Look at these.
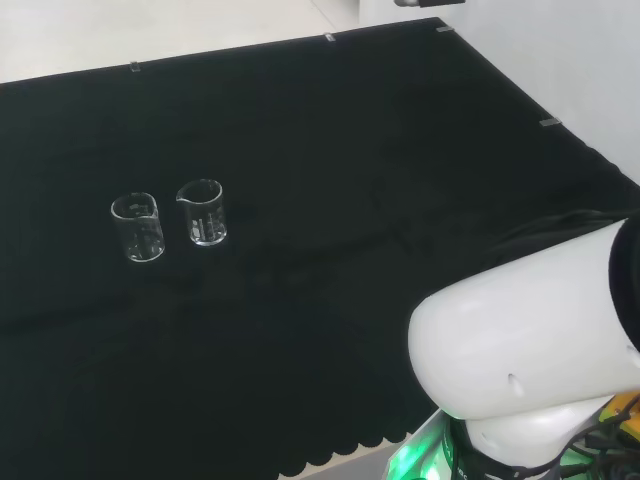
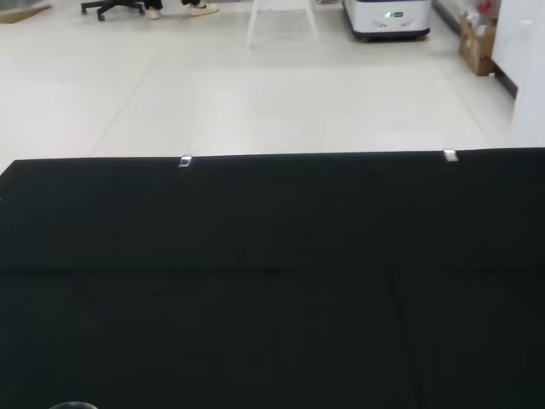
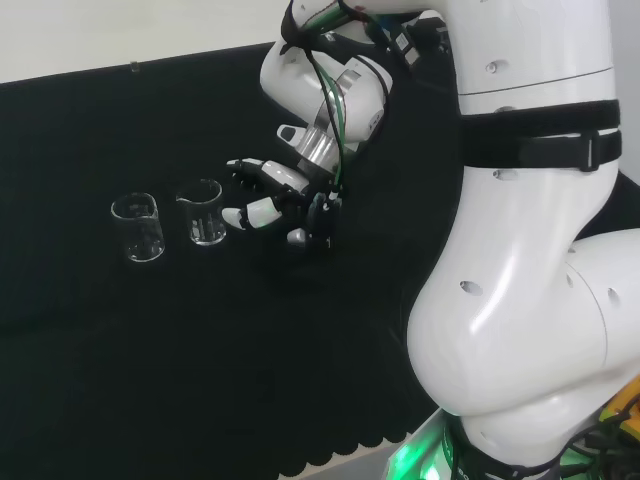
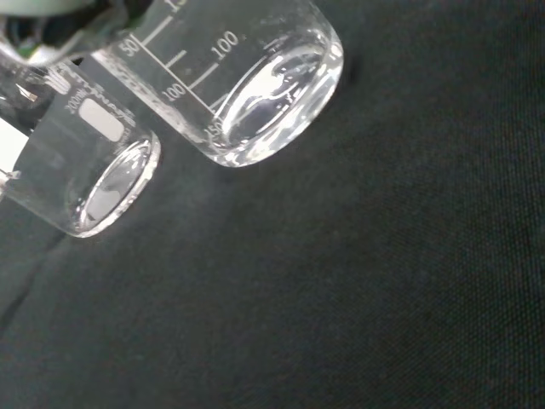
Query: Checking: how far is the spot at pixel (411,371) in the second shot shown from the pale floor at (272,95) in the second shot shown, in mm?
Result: Straight line: 2423mm.
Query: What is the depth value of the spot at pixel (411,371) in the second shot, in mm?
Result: That's 574mm.
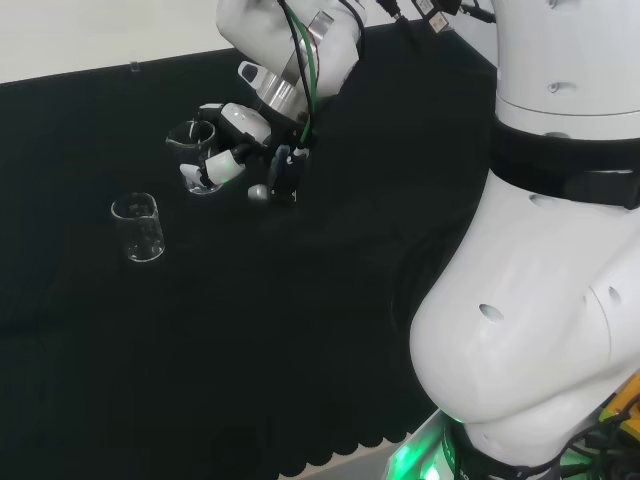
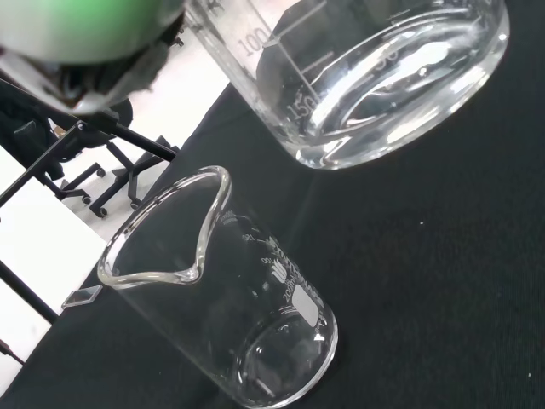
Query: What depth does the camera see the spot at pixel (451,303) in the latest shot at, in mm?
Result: 226mm.
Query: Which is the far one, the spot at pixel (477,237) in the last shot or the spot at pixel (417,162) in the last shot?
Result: The spot at pixel (417,162) in the last shot is farther.
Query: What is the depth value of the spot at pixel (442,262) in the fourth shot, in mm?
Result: Its depth is about 103mm.
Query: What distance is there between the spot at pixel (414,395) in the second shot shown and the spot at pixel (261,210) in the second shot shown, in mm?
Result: Best guess: 386mm.
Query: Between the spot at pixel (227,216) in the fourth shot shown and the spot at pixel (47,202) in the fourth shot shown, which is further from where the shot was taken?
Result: I think the spot at pixel (47,202) in the fourth shot shown.
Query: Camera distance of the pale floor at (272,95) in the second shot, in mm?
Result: 2860mm or so.
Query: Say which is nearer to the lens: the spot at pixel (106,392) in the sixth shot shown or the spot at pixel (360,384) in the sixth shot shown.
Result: The nearer one is the spot at pixel (360,384) in the sixth shot shown.
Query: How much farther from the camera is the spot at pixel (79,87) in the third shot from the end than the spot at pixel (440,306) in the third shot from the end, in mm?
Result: By about 125mm.
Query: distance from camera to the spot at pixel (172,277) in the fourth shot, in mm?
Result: It's 171mm away.
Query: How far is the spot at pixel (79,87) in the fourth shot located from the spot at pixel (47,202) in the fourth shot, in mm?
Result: 55mm
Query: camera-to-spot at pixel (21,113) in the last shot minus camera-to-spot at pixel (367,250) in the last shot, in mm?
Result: It's 2254mm deeper.
